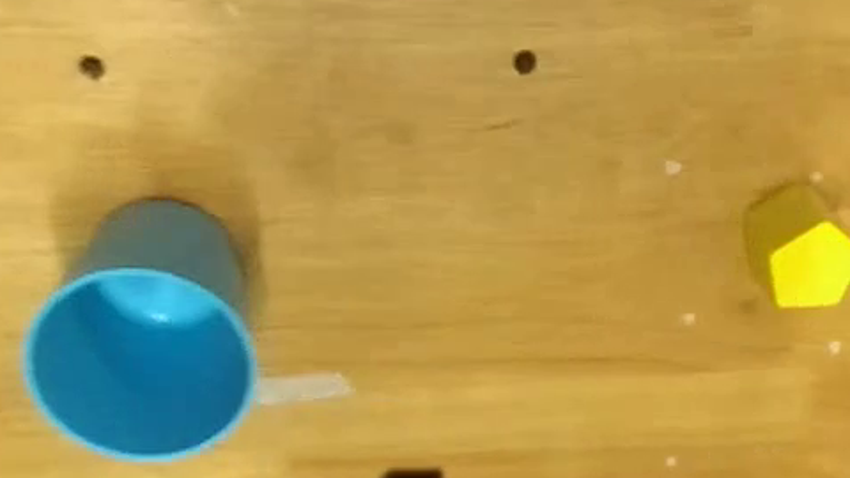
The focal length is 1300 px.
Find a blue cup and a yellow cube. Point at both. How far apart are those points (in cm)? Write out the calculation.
Blue cup: at (144, 328), depth ≈ 52.9 cm
Yellow cube: at (808, 252), depth ≈ 53.9 cm
Gap in the image plane ≈ 27.4 cm
Depth gap = 53.9 - 52.9 = 1.0 cm
Total distance = √(gap in the image plane² + depth gap²) = √(27.4² + 1.0²) = 27.4 cm
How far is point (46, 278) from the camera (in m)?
0.528
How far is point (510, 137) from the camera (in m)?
0.526
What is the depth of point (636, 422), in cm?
61.0
